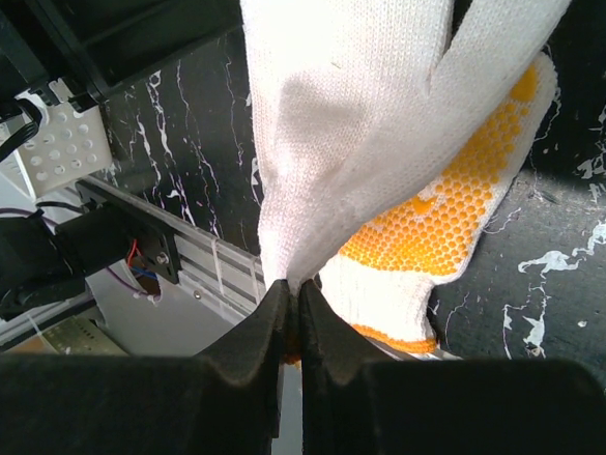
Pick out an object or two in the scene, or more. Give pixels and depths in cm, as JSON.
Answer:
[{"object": "dotted glove", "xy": [458, 221], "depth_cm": 17.5}]

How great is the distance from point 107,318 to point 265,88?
2.260 feet

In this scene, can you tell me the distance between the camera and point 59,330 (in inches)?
31.00

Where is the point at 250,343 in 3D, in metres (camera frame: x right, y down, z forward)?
(-0.011, 0.024, 0.085)

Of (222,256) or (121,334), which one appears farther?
(121,334)

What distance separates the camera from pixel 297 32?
162mm

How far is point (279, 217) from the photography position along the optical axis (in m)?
0.15

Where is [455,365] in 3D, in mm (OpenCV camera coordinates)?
(12, 11, 33)

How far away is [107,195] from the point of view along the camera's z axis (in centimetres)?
45.7

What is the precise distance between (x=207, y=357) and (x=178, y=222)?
1.040 ft

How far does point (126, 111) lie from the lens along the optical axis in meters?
0.35

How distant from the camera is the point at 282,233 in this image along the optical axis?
15.0 cm

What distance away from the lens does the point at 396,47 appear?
0.491 ft

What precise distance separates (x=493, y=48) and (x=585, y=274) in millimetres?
96

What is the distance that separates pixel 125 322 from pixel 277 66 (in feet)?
1.99

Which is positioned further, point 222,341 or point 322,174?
point 322,174

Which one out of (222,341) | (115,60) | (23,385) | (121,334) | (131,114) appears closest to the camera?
(23,385)

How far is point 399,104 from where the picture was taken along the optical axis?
148 mm
